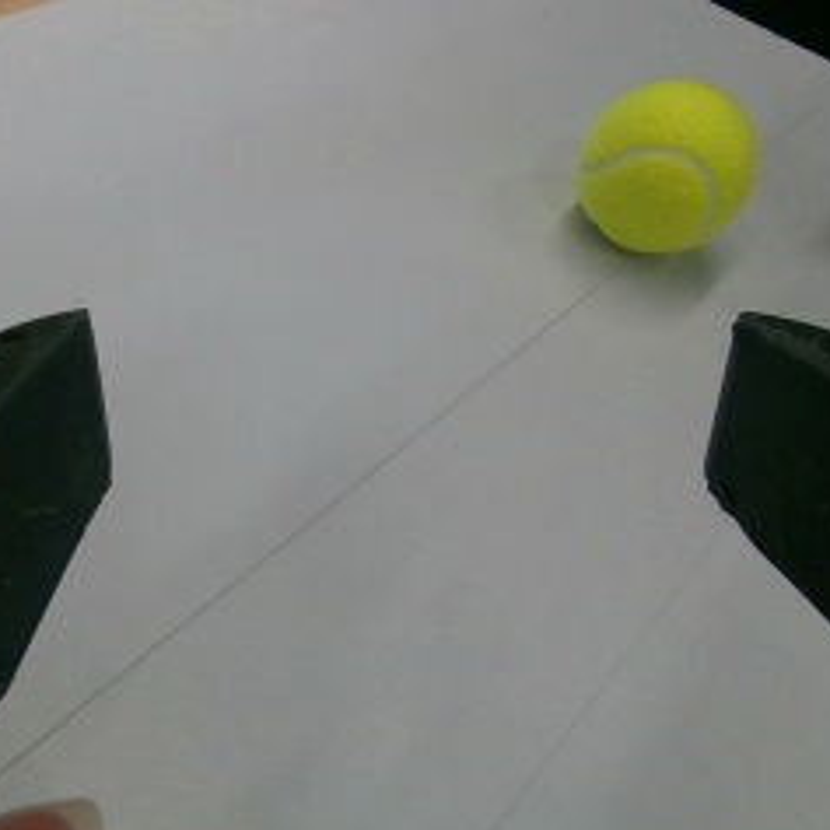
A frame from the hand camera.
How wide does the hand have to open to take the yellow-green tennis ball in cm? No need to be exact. ~6 centimeters
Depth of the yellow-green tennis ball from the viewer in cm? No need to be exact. ~28 centimeters
